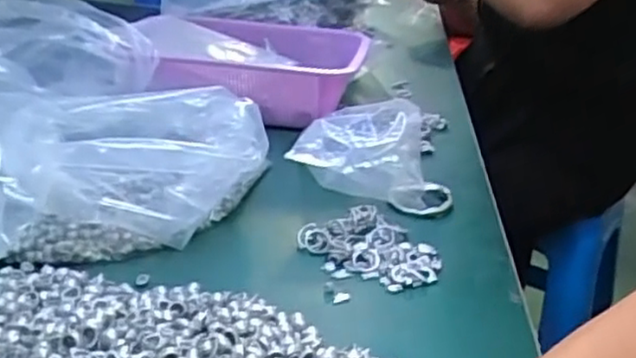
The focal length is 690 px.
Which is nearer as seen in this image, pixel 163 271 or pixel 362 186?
pixel 163 271

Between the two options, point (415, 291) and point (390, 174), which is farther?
point (390, 174)

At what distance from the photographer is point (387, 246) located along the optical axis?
0.539 metres

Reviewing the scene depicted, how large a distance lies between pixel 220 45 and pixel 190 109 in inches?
10.46

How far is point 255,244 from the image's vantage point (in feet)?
1.839

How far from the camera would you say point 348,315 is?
1.588 feet

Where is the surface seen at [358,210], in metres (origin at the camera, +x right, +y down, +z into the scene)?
(0.034, 0.027, 0.577)

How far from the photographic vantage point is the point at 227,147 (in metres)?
0.561

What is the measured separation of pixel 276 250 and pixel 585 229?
82.5cm

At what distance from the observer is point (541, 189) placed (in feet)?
3.599

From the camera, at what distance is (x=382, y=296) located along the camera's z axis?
492mm

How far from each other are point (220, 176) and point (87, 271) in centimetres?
12.3

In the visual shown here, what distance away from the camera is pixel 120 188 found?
49.8 centimetres

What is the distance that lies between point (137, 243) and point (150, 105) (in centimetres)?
14.8

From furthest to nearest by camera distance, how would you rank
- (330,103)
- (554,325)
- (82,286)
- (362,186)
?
1. (554,325)
2. (330,103)
3. (362,186)
4. (82,286)

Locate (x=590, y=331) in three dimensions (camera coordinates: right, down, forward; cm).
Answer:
(13.9, 7.8, 34.3)

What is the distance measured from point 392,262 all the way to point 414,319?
48 mm

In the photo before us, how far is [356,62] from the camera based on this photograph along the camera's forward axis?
2.453 feet

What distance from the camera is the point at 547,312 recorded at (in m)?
1.271

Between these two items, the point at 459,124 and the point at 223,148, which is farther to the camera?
the point at 459,124

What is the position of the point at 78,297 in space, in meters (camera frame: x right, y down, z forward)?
(-0.152, 0.075, 0.455)

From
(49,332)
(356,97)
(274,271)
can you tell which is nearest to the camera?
(49,332)

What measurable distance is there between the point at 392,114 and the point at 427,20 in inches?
27.99
